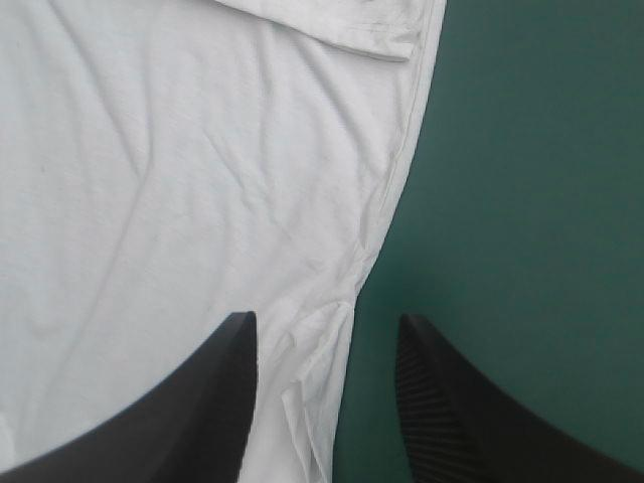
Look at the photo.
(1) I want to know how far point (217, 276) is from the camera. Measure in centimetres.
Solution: Estimated at 34.9 cm.
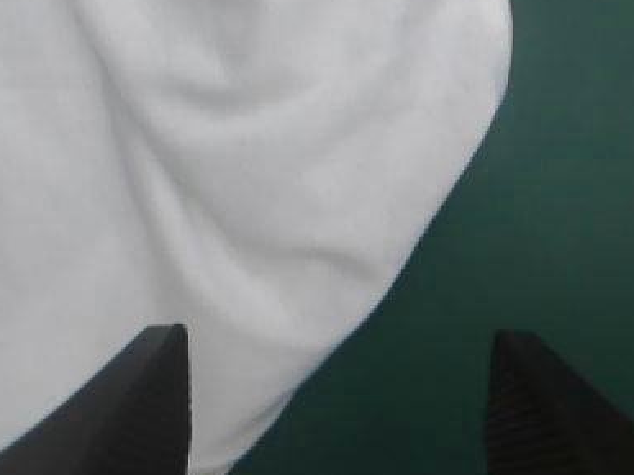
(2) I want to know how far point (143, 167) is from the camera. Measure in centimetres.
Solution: Estimated at 25.1 cm.
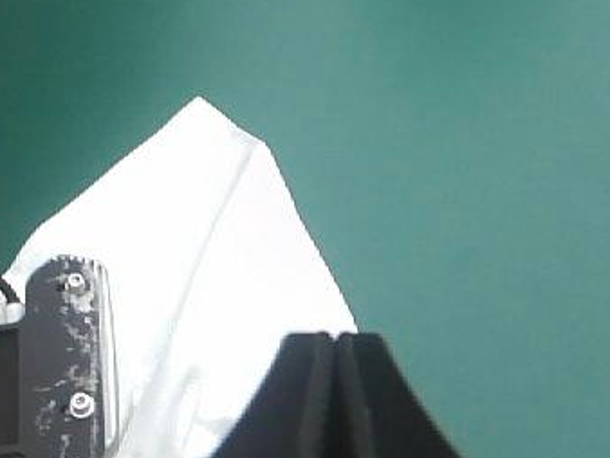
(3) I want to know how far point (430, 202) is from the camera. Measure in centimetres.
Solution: Estimated at 52.6 cm.
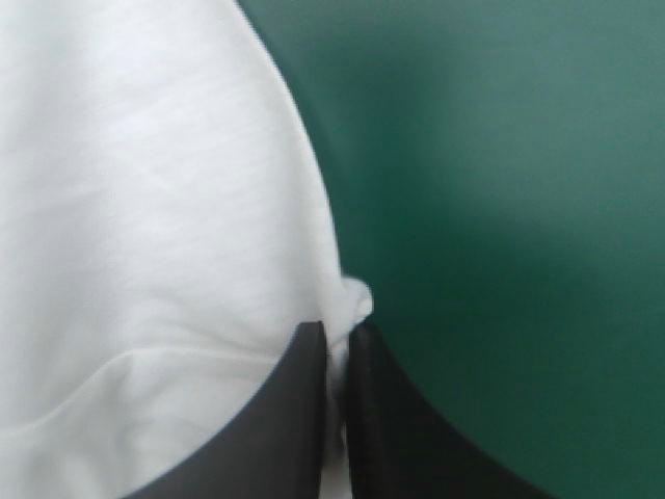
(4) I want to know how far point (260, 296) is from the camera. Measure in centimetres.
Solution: Estimated at 13.0 cm.
